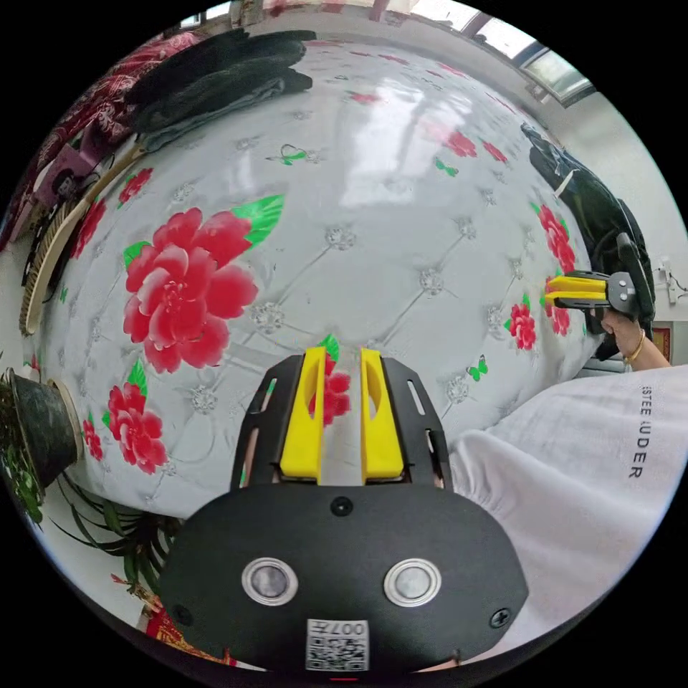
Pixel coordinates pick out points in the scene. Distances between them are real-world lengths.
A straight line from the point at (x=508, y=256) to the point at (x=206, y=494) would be 23 in long.
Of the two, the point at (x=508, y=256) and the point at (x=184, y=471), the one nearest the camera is the point at (x=184, y=471).
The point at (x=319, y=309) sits 8 in from the camera.
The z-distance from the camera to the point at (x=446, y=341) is 9 in.
